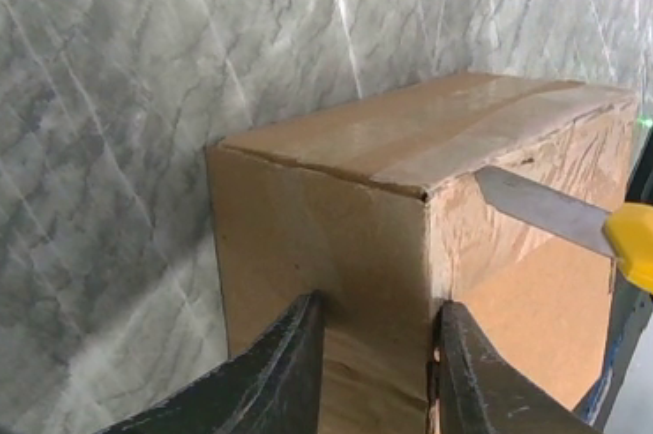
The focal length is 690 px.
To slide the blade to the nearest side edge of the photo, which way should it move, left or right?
right
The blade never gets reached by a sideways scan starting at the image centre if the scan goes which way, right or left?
left
